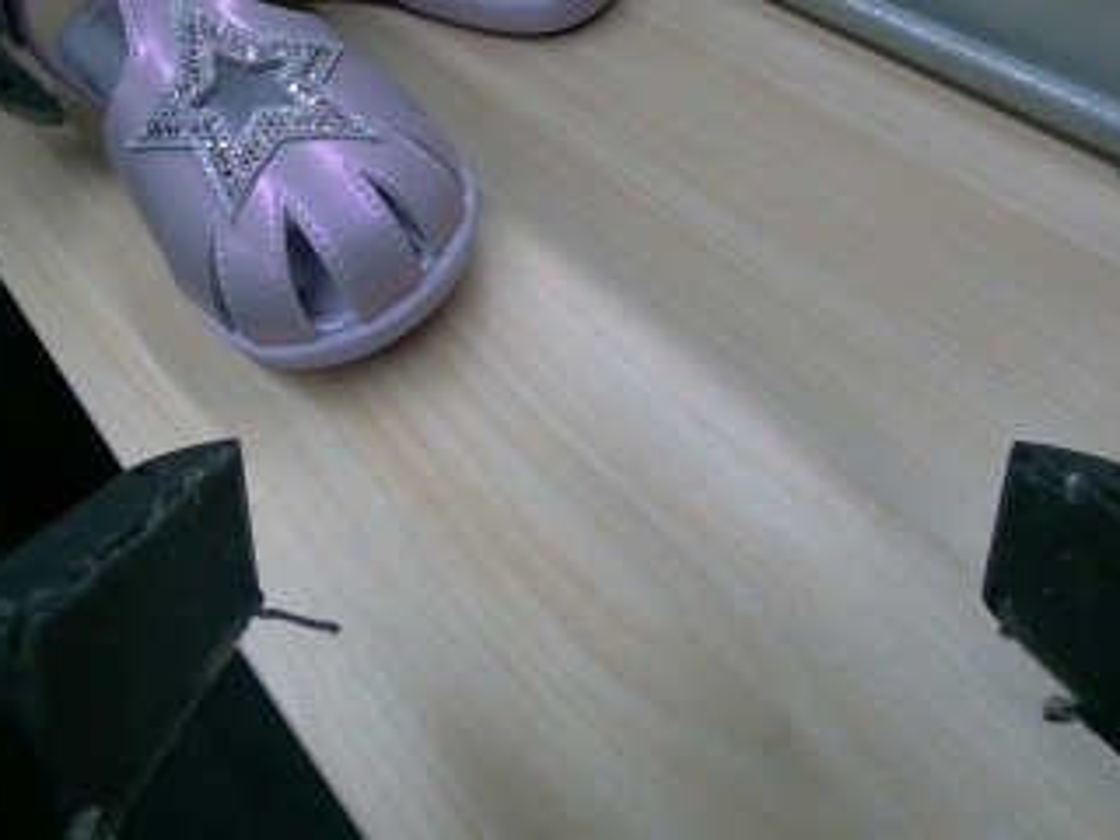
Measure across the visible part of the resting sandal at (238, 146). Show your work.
Real size ≈ 5.4 cm
Endpoints: (140, 209), (367, 64)
Size in pixels = sqrt((367 - 140)^2 + (209 - 64)^2) = 269 px
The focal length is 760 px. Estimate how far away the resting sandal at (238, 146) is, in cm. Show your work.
Distance = focal length * real size / size in pixels = 760 * 5.4 / 269 = 15.3 cm
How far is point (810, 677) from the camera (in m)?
0.129
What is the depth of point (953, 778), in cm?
12.0
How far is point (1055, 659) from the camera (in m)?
0.081
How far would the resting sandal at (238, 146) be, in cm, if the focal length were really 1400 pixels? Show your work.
Distance = focal length * real size / size in pixels = 1400 * 5.4 / 269 = 28.1 cm
